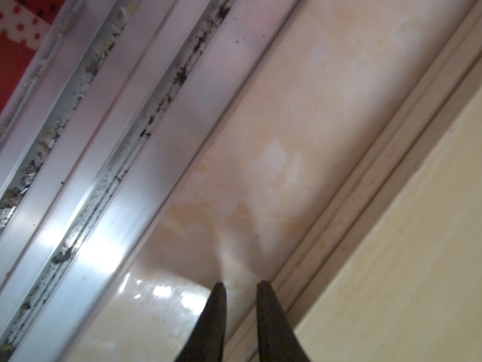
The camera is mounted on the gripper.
Does the metal wall rail near column 254, row 20 lie closer than 0.05 metres to the tips of the claw? Answer: no
